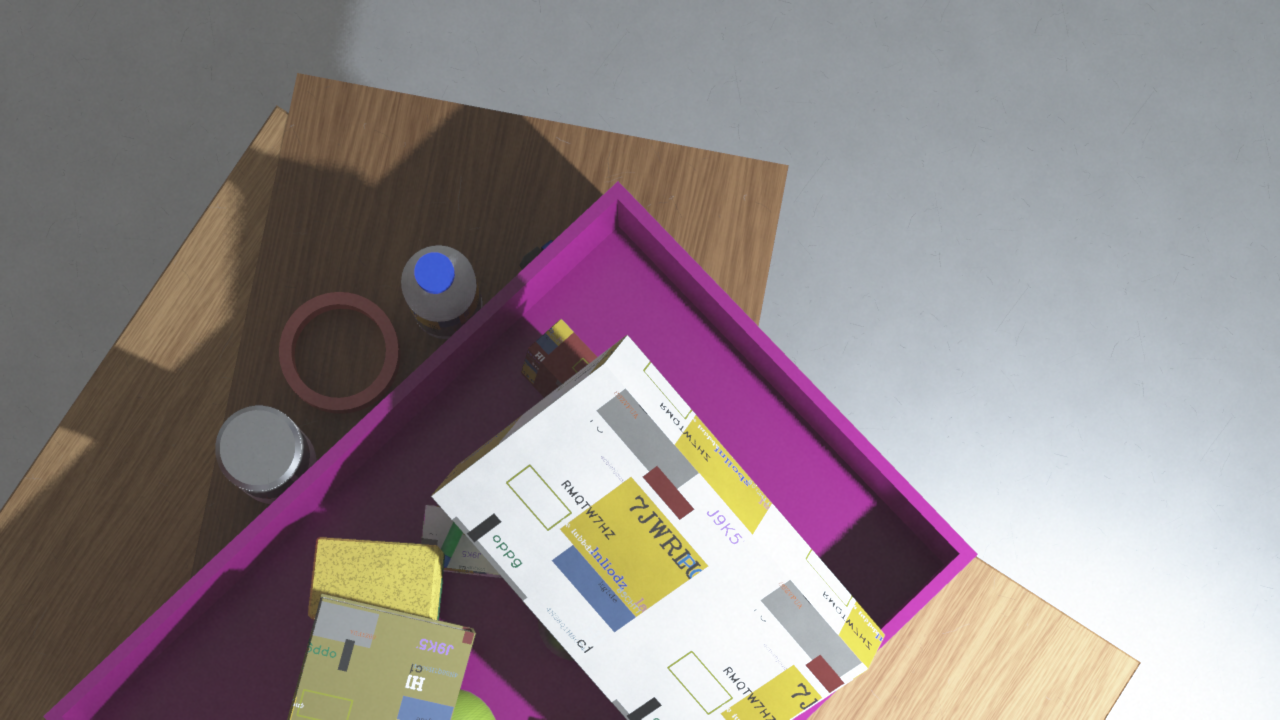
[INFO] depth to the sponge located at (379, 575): 7.7ft.
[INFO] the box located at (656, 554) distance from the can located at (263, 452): 1.0ft.
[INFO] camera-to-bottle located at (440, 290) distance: 7.6ft.
